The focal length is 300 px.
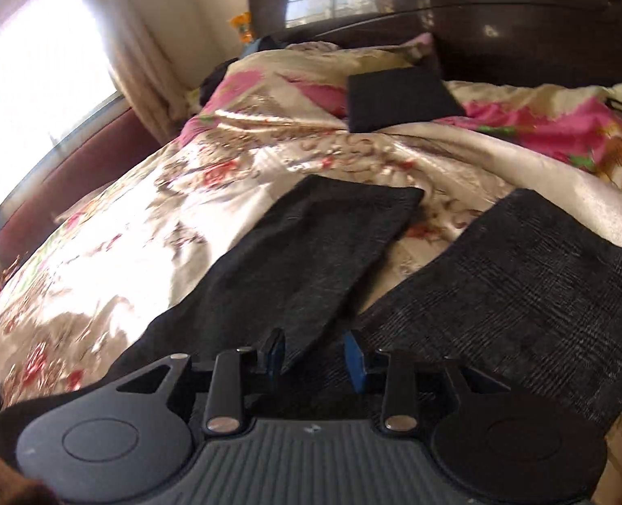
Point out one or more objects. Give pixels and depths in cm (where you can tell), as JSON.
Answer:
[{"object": "folded dark garment", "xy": [397, 98], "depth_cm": 40.1}, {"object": "floral bedspread", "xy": [194, 203], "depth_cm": 47.1}, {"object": "dark wooden headboard", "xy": [519, 41]}]

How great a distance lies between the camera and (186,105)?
5.839ft

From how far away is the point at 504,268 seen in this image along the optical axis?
0.16 meters

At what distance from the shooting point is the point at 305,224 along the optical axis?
0.884 ft

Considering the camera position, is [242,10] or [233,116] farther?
[242,10]

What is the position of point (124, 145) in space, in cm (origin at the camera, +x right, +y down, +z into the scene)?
(-127.4, -74.8, 169.5)

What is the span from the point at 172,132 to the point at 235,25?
2.893 ft

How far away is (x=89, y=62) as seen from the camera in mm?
1473

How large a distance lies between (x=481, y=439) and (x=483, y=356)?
3.95 inches

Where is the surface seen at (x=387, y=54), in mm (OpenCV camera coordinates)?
(156, -407, 509)

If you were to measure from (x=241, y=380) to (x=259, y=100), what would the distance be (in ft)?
2.04

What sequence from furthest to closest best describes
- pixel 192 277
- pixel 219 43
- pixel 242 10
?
pixel 219 43
pixel 242 10
pixel 192 277

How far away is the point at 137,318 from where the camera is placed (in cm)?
27.6

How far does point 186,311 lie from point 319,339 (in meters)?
0.14

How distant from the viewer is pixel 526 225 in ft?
0.55

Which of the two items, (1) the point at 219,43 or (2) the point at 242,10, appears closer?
(2) the point at 242,10

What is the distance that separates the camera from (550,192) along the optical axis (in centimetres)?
17.4

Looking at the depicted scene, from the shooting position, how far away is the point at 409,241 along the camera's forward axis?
21.9cm
